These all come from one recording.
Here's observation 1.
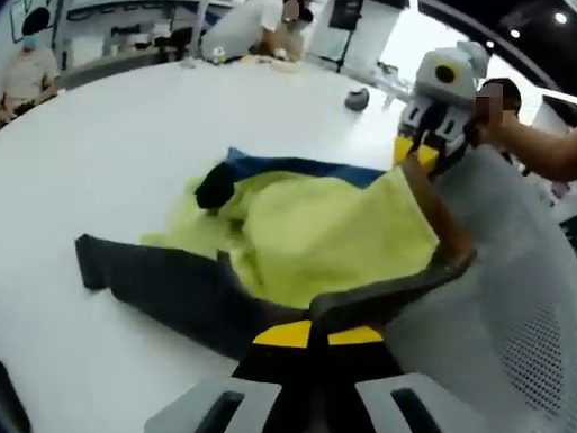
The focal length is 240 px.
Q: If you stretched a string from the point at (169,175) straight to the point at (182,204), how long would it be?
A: about 7.8 centimeters
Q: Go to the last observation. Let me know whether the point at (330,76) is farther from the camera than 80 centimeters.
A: yep
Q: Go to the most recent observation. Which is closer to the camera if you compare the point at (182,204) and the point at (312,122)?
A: the point at (182,204)
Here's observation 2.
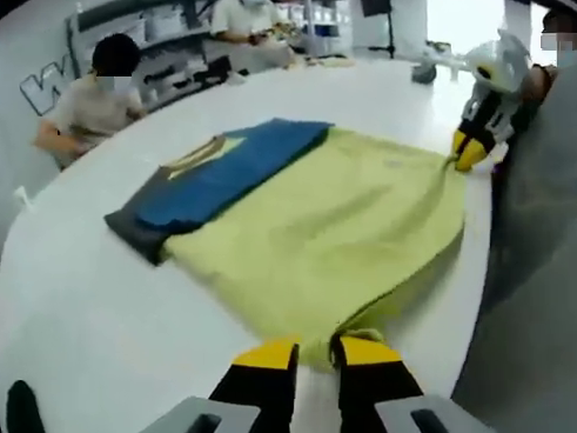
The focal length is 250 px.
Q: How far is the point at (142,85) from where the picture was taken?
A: about 211.2 centimeters
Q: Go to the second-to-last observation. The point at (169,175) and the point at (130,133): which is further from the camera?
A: the point at (130,133)
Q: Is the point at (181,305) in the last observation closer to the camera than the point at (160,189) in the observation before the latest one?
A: yep
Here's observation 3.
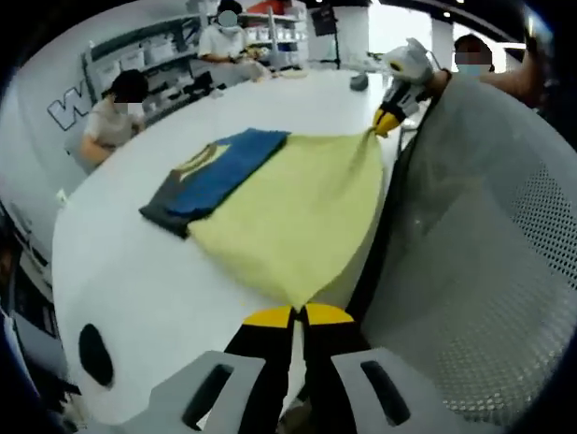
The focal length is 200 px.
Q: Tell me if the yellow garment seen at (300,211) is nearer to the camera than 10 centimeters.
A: nope
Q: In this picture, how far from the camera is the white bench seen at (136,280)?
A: about 22.8 centimeters
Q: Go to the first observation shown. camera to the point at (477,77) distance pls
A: about 17.4 centimeters
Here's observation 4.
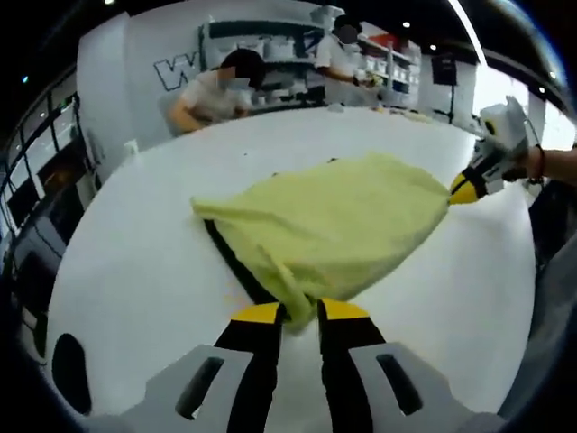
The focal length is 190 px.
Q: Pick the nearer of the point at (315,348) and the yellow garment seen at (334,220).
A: the point at (315,348)
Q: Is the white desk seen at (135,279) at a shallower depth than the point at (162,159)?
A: yep
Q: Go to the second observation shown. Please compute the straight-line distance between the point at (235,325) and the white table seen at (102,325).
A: about 13.8 centimeters
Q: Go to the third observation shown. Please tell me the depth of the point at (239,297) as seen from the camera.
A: about 21.2 centimeters
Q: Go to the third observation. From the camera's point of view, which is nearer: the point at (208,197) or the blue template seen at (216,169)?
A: the point at (208,197)
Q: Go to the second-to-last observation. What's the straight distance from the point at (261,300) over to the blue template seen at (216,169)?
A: about 28.7 centimeters
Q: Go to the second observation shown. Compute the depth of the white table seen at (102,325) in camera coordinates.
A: about 16.8 centimeters
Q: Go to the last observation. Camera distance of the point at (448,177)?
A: about 31.5 centimeters
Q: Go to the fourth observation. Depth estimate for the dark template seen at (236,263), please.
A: about 17.8 centimeters
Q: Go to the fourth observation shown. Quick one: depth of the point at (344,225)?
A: about 20.2 centimeters
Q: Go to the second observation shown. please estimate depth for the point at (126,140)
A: about 67.5 centimeters
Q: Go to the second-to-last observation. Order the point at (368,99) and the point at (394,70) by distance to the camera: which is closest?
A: the point at (394,70)
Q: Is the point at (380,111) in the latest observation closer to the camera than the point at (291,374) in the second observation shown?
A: nope
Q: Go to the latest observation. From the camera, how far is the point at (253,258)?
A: about 16.1 centimeters
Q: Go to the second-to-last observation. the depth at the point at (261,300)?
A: about 20.7 centimeters
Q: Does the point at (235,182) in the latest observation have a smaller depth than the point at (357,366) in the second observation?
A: nope
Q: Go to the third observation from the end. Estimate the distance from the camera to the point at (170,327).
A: about 16.5 centimeters
